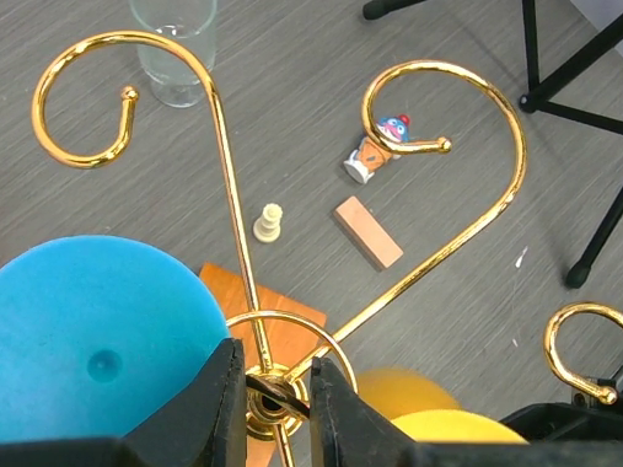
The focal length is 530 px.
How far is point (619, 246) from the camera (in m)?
0.572
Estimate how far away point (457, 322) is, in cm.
52.4
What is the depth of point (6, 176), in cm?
47.9
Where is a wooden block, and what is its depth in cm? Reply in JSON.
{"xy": [365, 230], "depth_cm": 51.1}
